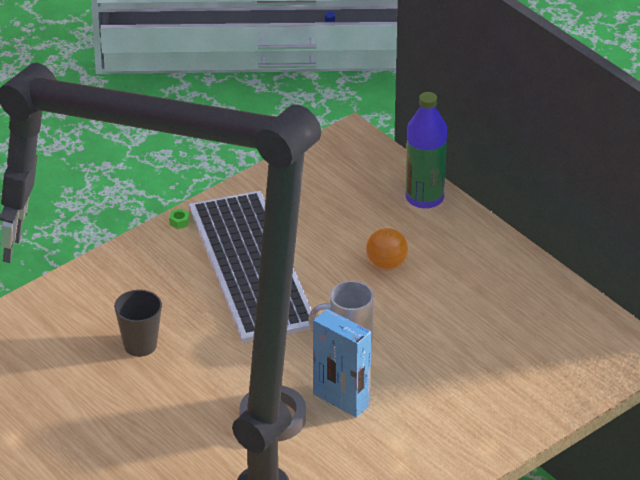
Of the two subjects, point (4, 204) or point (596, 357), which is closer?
point (4, 204)

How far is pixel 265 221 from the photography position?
389.0cm

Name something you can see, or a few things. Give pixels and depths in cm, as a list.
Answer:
- keyboard (239, 258): 470.7 cm
- bottle (426, 155): 475.1 cm

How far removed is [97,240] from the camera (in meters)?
5.765

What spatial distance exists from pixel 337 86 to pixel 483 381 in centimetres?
177.1

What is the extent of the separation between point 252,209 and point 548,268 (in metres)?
0.524

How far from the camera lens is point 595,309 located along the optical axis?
4.632m

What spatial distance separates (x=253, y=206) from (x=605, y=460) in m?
0.835

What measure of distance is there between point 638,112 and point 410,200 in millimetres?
482

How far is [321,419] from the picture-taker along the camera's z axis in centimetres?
443.4

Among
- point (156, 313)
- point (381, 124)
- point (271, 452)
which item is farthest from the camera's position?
point (381, 124)

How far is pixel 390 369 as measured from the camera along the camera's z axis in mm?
4521

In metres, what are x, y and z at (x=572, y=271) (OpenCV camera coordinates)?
(0.429, 0.054, 4.704)

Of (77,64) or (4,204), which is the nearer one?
(4,204)

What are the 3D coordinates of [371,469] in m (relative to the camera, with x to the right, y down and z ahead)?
(0.081, 0.360, 4.349)

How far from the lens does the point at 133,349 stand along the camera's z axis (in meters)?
4.532

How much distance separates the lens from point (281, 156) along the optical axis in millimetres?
3770

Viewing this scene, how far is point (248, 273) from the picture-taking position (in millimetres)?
4674
